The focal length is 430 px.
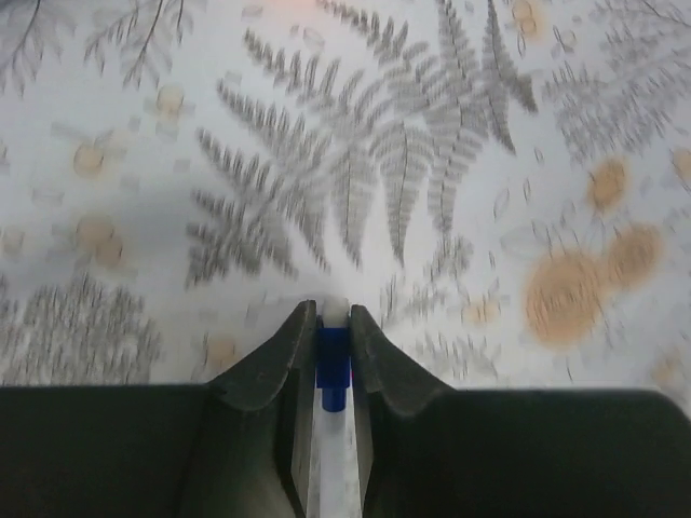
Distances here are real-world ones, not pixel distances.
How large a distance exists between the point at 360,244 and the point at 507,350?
0.283 feet

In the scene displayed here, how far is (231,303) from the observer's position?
15.7cm

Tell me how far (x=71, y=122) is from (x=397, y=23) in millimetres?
119

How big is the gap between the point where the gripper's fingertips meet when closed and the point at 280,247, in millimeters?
32

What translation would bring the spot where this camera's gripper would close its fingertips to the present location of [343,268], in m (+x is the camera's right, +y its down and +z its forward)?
(0.004, -0.016, 0.016)

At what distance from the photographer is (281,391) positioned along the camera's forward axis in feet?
0.24

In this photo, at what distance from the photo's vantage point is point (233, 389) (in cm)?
7.6

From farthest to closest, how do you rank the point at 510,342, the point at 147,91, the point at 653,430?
the point at 510,342
the point at 147,91
the point at 653,430

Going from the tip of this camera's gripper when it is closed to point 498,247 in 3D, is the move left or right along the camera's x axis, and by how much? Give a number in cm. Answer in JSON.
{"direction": "right", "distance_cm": 7.0}

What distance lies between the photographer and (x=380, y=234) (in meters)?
0.17

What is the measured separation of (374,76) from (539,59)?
0.07 m

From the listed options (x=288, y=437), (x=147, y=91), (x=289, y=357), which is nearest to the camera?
(x=288, y=437)

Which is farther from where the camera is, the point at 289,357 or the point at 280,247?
the point at 280,247

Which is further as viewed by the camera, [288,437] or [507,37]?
[507,37]

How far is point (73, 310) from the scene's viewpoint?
14.4cm

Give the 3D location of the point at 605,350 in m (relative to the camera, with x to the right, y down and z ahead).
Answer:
(0.131, 0.043, 0.204)

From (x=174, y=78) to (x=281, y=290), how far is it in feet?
0.27

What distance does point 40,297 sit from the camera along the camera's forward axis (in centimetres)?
14.1

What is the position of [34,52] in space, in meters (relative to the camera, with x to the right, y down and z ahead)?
(-0.094, -0.066, 0.130)

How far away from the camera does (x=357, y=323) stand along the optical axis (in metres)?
0.12

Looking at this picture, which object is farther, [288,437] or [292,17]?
[292,17]

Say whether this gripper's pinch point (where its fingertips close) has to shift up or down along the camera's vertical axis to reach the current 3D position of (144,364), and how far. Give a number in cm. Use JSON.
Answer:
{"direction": "down", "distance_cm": 1.9}

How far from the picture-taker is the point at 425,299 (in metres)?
0.18

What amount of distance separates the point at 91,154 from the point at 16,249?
4.0cm

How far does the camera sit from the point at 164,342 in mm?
153

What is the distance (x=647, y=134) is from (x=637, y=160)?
1.2cm

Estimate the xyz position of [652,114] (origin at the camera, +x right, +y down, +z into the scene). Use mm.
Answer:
(143, -67, 190)
